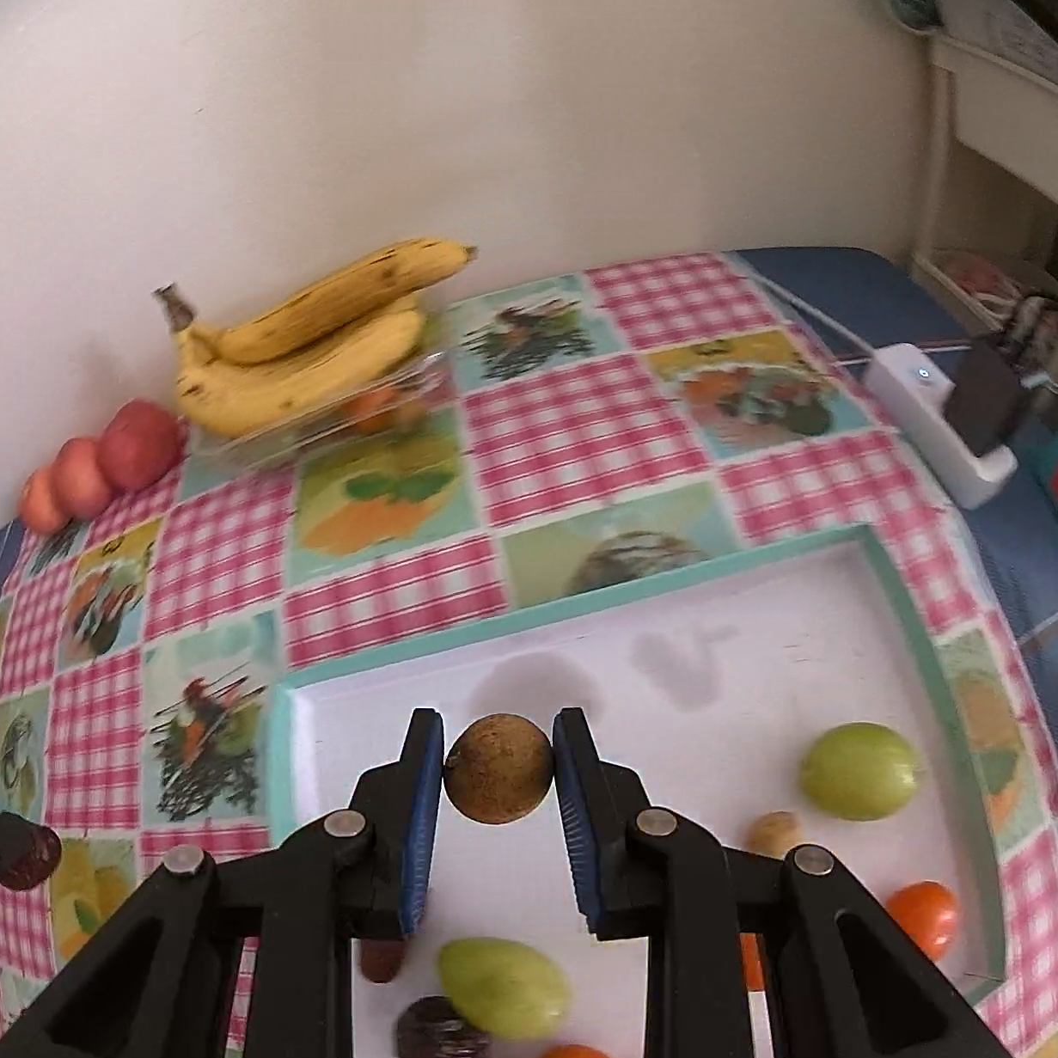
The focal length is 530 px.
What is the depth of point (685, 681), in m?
0.211
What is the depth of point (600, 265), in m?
0.375
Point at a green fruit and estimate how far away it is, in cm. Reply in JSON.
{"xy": [505, 989], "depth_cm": 14.1}
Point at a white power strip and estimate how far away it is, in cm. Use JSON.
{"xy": [907, 380], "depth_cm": 22.7}
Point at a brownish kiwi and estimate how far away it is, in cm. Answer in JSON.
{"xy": [496, 776], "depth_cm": 11.0}
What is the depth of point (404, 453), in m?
0.311
